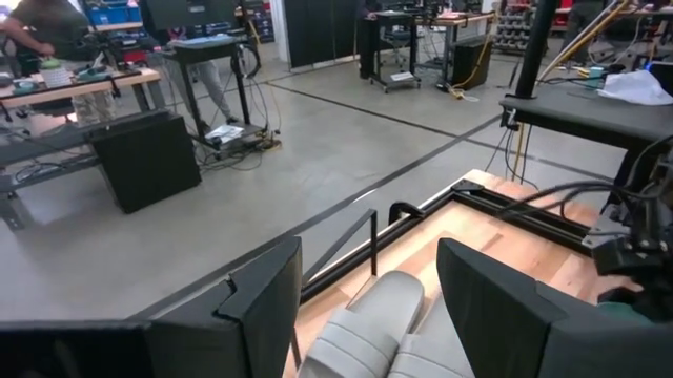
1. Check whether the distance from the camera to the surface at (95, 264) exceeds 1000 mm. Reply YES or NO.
YES
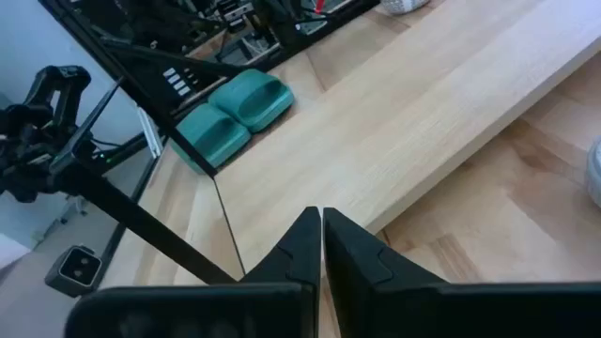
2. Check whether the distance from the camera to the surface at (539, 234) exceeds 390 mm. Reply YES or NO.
NO
